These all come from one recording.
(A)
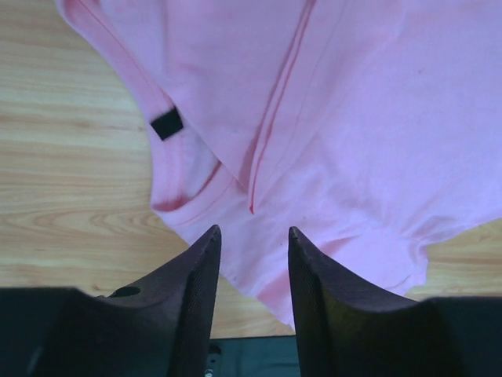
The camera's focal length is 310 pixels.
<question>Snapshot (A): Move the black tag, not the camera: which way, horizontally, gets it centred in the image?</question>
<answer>right</answer>
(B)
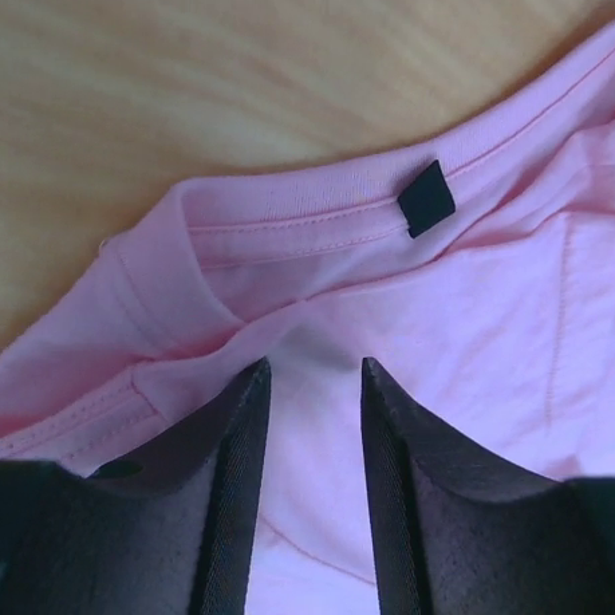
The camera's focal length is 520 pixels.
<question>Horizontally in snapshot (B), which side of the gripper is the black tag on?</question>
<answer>right</answer>
